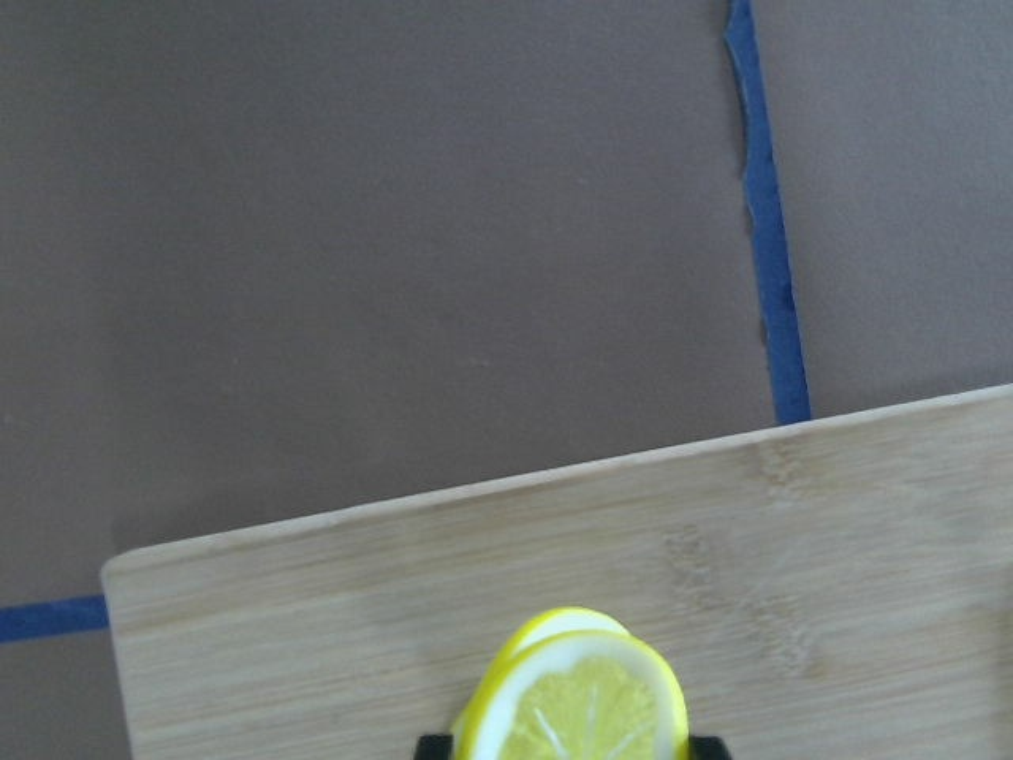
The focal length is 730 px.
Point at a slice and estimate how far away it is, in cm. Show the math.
Location: (586, 695)
Edges: (477, 695), (681, 695)
Span in the image = 681 − 477 = 204 px
Actual span ≈ 4.2 cm
Distance = focal length × actual span / span in the image = 730 × 4.2 / 204 = 15.0 cm
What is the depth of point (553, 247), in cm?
21.6
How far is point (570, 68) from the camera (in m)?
0.217
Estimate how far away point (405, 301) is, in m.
0.216
